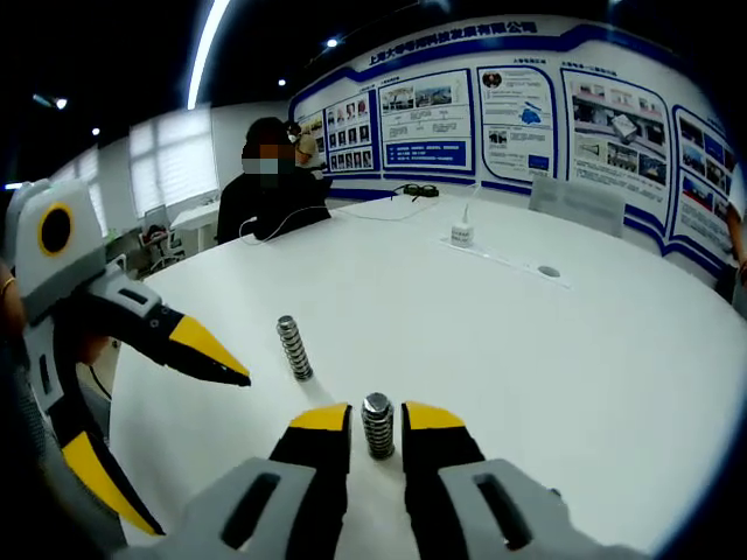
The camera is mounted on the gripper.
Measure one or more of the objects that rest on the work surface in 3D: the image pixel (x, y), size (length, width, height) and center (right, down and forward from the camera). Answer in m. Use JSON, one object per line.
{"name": "metal spring", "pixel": [377, 412], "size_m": [0.014, 0.012, 0.058], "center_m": [0.003, 0.082, 0.113]}

